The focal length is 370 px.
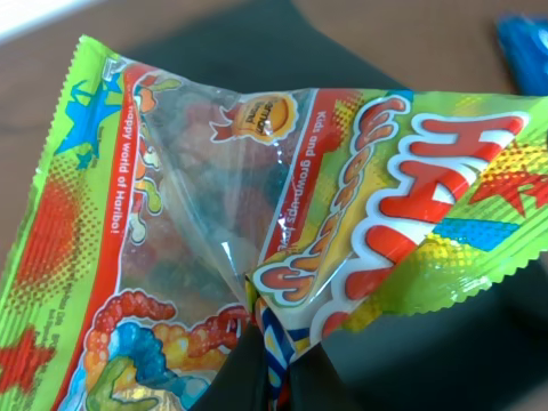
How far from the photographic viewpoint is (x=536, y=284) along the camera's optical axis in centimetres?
24.1

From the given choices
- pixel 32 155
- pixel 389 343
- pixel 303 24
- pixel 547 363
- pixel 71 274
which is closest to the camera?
pixel 71 274

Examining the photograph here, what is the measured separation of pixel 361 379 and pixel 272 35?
0.329m

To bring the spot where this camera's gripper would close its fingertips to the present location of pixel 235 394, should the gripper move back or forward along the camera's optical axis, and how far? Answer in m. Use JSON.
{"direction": "back", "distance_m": 0.037}

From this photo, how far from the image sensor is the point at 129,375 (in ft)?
0.371

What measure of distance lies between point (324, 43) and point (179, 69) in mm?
148

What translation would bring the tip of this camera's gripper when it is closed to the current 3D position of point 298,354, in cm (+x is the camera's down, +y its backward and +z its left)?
(-0.5, 2.4, -0.5)

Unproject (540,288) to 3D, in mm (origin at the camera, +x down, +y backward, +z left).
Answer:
(54, -237, -173)

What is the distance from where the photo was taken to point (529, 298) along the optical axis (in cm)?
25.4

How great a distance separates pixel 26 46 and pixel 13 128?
96mm

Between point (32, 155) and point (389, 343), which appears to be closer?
point (389, 343)

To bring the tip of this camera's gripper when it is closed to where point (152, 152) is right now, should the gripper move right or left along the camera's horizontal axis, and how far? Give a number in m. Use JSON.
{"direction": "left", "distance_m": 0.046}

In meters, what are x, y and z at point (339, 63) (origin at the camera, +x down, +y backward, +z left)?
(-0.141, -0.366, -0.065)

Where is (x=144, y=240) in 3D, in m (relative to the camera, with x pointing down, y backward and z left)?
(0.012, -0.130, 0.045)

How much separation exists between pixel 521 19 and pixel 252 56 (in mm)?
251

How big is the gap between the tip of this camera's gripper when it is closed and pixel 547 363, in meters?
0.221

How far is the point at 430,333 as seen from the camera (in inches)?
11.35

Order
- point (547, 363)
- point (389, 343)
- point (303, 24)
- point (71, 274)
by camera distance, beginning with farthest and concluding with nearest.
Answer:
point (303, 24), point (389, 343), point (547, 363), point (71, 274)

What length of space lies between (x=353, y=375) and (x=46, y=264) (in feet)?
0.780

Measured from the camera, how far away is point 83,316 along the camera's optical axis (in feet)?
0.392

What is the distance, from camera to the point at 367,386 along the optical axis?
0.277 m

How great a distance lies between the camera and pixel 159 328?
120 millimetres

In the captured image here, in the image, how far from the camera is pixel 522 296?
0.260 metres

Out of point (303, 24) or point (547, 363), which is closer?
point (547, 363)

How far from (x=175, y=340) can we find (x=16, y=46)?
41.8 centimetres

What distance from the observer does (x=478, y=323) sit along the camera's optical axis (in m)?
0.290

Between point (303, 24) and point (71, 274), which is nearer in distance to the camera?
point (71, 274)
